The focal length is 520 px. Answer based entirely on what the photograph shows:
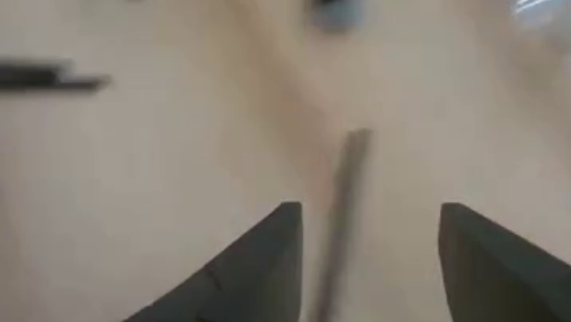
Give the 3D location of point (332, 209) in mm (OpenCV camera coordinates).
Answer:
(21, 21, 222)

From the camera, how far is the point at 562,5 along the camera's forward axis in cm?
29.3

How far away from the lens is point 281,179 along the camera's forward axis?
22.5 centimetres

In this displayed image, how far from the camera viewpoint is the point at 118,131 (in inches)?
8.84

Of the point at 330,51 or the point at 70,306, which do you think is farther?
the point at 330,51

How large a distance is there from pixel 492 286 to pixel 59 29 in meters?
0.226

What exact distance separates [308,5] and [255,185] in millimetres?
106

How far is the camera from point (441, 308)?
209 millimetres

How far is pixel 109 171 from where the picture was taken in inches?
8.52

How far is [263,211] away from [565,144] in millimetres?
158

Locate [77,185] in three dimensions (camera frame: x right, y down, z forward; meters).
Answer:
(-0.082, 0.010, 0.212)

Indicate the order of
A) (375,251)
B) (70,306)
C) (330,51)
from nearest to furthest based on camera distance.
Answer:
(70,306) → (375,251) → (330,51)

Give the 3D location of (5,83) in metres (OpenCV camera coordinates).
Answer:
(-0.117, -0.033, 0.226)

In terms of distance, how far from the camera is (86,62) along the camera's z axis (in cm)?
23.6

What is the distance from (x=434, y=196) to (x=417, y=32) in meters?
0.094

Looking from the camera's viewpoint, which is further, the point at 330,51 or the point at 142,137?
the point at 330,51

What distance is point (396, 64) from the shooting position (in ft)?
0.850

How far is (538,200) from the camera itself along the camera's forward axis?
237 millimetres

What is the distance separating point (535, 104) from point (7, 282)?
0.823 feet

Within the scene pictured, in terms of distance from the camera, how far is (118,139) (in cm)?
22.3

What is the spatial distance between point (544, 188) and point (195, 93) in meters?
0.171

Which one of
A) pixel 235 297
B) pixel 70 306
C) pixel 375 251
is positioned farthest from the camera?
pixel 375 251

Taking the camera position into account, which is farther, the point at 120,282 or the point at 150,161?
the point at 150,161
